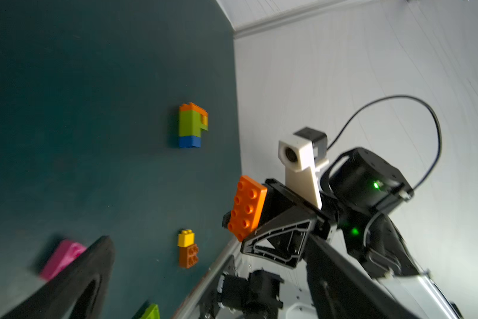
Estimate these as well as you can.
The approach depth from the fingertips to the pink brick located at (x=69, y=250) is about 55mm.
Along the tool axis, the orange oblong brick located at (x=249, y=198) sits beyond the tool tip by 81mm.
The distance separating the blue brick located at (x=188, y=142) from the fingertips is 282mm.
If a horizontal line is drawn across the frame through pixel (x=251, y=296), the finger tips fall above it.
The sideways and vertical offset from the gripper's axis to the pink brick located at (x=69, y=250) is 130mm left and 81mm down.
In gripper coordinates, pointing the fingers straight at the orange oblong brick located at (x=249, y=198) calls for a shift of 36mm right and 47mm down.
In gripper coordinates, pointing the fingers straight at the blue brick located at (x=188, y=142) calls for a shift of 44mm left and 88mm down.
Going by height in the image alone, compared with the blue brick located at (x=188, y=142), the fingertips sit lower.
